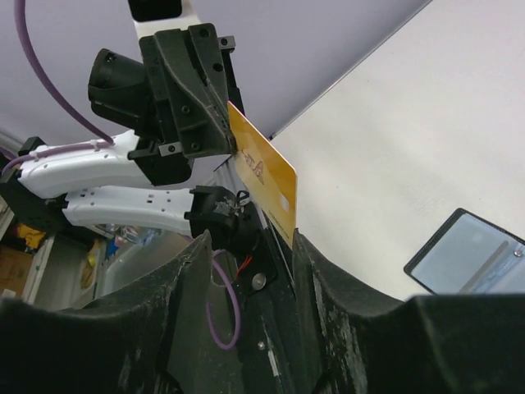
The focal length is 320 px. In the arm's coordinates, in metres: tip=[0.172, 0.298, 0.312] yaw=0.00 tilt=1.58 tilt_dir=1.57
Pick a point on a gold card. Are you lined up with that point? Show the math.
Gold card: pixel (268, 176)
Where the gripper would land if it went straight down: (432, 367)
Gap right in the image ≈ 0.011 m, ignoring height (the point only appears left of the landing spot because of the viewpoint)
Gap up in the image ≈ 0.036 m
Image right, in the arm's axes = (cos(yaw), sin(yaw)) = (cos(0.00), sin(0.00)) = (1.000, 0.000)
Image up, in the arm's axes = (-sin(yaw), cos(yaw)) = (0.000, 1.000)
Move = gap right * image right + gap up * image up = 0.011 * (1.000, 0.000) + 0.036 * (0.000, 1.000) = (0.011, 0.036) m
New position = tip + move = (0.172, 0.298) + (0.011, 0.036) = (0.183, 0.334) m
Distance to move = sqrt(0.011^2 + 0.036^2) = 0.038 m
Lined up (within 0.02 m)? 0.038 >= 0.02, so no
